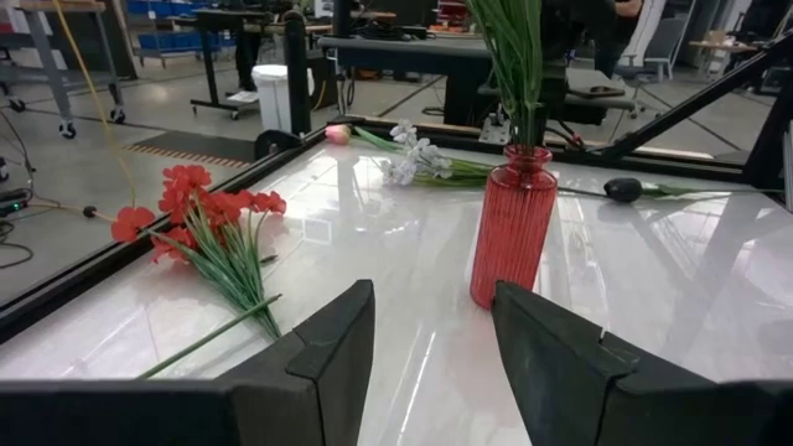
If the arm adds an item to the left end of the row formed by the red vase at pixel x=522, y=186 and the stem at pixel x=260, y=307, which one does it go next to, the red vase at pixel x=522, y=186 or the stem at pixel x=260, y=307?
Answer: the stem
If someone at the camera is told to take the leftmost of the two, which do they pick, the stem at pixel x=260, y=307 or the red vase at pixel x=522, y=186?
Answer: the stem
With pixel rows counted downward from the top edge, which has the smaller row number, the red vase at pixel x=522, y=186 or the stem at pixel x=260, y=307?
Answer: the red vase
